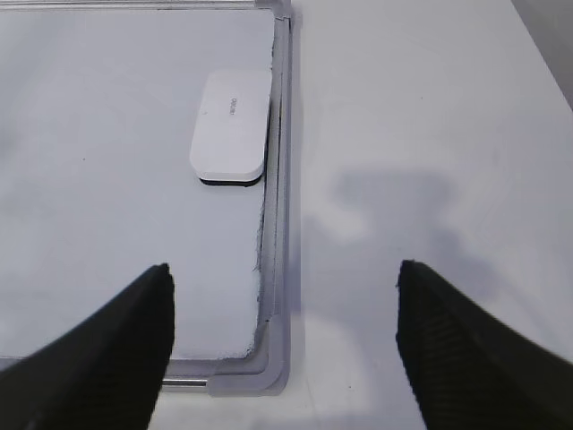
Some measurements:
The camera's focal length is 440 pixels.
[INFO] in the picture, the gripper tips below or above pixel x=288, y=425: above
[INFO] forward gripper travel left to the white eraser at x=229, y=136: 26 cm
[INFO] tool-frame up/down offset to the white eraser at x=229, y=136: 3 cm down
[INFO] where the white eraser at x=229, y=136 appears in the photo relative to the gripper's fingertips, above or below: above
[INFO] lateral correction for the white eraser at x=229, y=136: left
